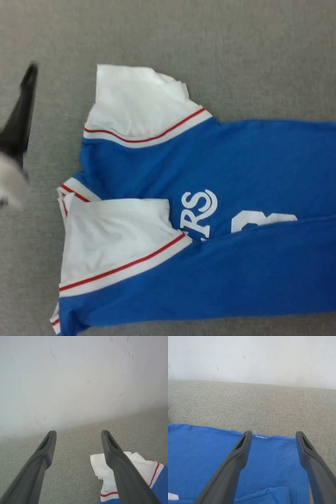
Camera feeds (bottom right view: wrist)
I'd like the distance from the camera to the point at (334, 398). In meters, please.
About 0.318 m.
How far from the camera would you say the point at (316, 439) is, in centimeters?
Roughly 21.3 cm from the viewpoint.
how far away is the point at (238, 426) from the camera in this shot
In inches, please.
I'd say 9.9 in.
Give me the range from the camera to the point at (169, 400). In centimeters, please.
It's 35.0 cm away.
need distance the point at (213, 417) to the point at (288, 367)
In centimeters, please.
Around 35.1 cm.
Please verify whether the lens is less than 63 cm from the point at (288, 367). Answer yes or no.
yes
